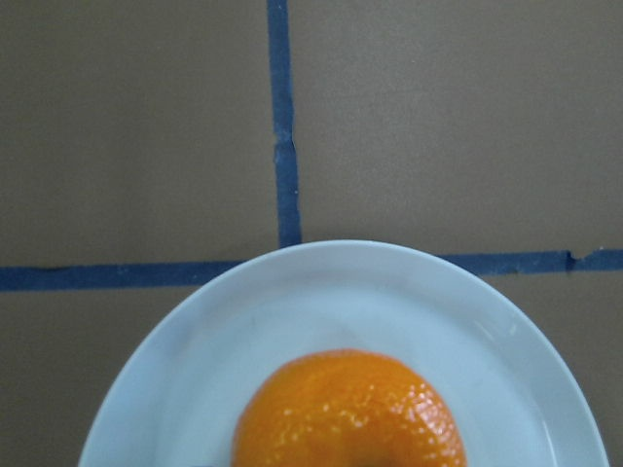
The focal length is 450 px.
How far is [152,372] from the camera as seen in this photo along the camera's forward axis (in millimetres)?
166

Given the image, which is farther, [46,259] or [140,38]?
[140,38]

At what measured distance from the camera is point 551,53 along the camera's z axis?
0.229m

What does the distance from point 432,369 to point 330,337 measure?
4.4 cm

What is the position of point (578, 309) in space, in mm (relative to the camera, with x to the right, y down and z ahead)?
(117, 34, 198)

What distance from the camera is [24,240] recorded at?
7.17 inches

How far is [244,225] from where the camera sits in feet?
0.633

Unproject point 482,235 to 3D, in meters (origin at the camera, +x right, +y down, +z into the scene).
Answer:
(0.076, 0.002, 0.202)

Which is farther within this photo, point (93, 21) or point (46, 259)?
point (93, 21)

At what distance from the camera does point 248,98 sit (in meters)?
0.207

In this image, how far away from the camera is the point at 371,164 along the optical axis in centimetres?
20.5

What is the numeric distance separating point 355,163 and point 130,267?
4.21 inches

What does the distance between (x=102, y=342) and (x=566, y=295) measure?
0.197 meters

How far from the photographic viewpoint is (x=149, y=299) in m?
0.185

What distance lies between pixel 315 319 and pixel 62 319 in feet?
0.330

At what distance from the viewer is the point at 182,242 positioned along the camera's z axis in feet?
0.619

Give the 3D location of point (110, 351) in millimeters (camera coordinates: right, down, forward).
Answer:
(-80, 48, 178)

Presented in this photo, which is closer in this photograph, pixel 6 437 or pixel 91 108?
pixel 6 437

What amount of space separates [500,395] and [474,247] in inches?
2.47

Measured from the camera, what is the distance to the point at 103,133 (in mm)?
196

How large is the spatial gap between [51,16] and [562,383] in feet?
0.906
